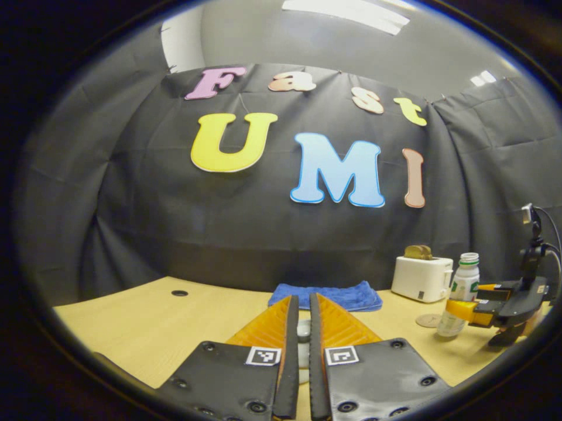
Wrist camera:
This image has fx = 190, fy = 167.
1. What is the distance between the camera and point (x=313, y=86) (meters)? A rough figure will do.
0.80 m or so.
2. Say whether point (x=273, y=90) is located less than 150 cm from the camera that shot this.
yes
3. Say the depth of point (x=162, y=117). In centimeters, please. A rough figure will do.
Its depth is about 71 cm.
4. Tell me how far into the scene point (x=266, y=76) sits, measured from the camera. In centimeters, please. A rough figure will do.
83 cm, roughly.
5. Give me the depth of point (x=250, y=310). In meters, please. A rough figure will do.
Its depth is about 0.46 m.
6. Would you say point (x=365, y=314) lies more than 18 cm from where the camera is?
yes
